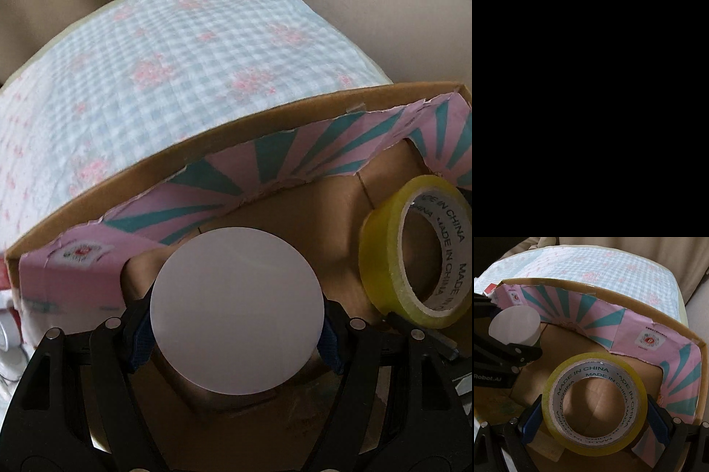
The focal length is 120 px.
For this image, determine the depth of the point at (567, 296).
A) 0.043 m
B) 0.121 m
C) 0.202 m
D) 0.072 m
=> B
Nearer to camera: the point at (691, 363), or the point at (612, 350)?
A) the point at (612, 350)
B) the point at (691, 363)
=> B
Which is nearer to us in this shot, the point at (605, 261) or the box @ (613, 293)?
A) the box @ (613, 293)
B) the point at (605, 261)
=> A
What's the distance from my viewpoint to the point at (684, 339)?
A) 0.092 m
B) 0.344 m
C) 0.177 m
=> A
